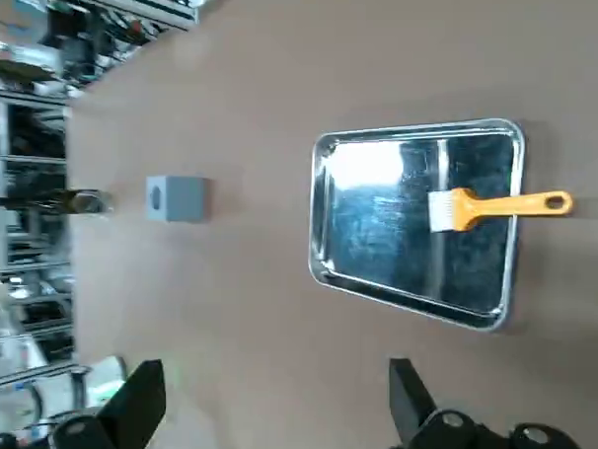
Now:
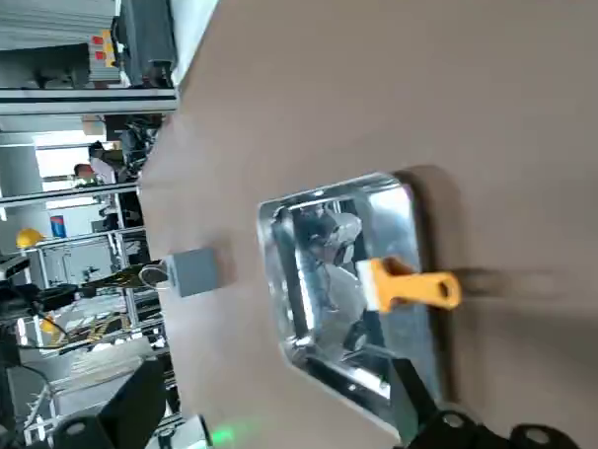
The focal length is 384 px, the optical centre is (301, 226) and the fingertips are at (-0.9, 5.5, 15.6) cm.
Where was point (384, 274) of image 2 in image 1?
[468, 200]
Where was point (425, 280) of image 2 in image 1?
[525, 199]
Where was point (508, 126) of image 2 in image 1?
out of view
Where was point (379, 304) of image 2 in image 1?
[454, 224]
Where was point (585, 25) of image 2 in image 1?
out of view
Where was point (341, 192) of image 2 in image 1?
[431, 133]
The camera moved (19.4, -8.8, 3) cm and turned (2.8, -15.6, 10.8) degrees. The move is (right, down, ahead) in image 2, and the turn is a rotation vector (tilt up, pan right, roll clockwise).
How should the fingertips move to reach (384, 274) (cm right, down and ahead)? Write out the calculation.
Same point in image 1: (468, 200)
Lens distortion: small
Corrected for the turn = (468, 200) rotated by (-2.8, 15.6, -10.8) degrees = (603, 169)
Disparity in x = 603 - 384 = 219 px
Pixels from centre = 603 - 301 = 302 px
Depth = (focal length * move right - pixels from centre * move ahead) / disparity = (384 * 19.4 - 302 * 3) / 219 = (7449.6 - 906) / 219 = 6543.6 / 219 = 29.9 cm
Right of the camera = (x - centre x) * depth / focal length = (384 - 301) * 29.9 / 384 = 6.5 cm
Down from the camera = (y - centre y) * depth / focal length = (274 - 226) * 29.9 / 384 = 3.7 cm
Offset = (right, down, depth) - fingertips = (6.5, 3.7, 29.9) - (-0.9, 5.5, 15.6) = (7.4, -1.8, 14.3) cm
If I closed now, would that point be between the fingertips? no
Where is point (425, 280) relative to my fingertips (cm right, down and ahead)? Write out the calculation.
Same point in image 1: (525, 199)
Lens distortion: small
Corrected for the turn = (525, 199) rotated by (-2.8, 15.6, -10.8) degrees = (684, 151)
Disparity in x = 684 - 425 = 259 px
Pixels from centre = 684 - 301 = 383 px
Depth = (focal length * move right - pixels from centre * move ahead) / disparity = (384 * 19.4 - 383 * 3) / 259 = (7449.6 - 1149) / 259 = 6300.6 / 259 = 24.3 cm
Right of the camera = (x - centre x) * depth / focal length = (425 - 301) * 24.3 / 384 = 7.8 cm
Down from the camera = (y - centre y) * depth / focal length = (280 - 226) * 24.3 / 384 = 3.4 cm
Offset = (right, down, depth) - fingertips = (7.8, 3.4, 24.3) - (-0.9, 5.5, 15.6) = (8.7, -2.1, 8.7) cm
If I closed now, would that point be between the fingertips? no
